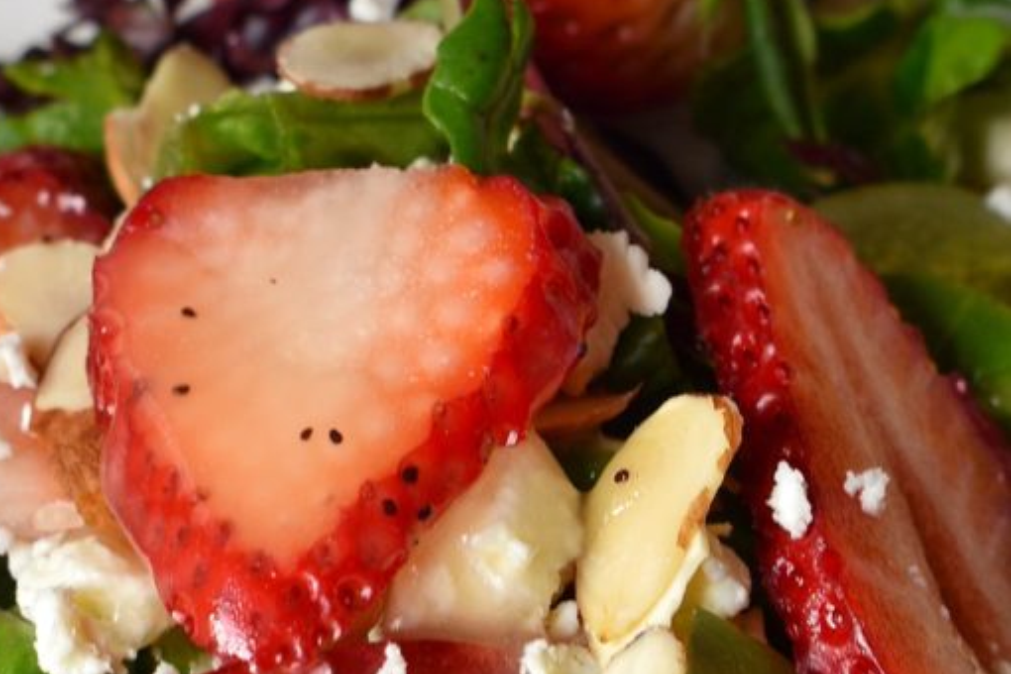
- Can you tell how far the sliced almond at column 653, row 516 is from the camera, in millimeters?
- 171 mm
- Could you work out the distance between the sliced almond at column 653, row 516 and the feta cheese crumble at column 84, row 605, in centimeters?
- 3.1 cm
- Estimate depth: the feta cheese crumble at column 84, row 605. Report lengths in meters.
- 0.177 m
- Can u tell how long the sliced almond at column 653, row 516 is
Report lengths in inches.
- 0.6 in
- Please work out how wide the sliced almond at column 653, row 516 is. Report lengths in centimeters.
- 0.7 cm
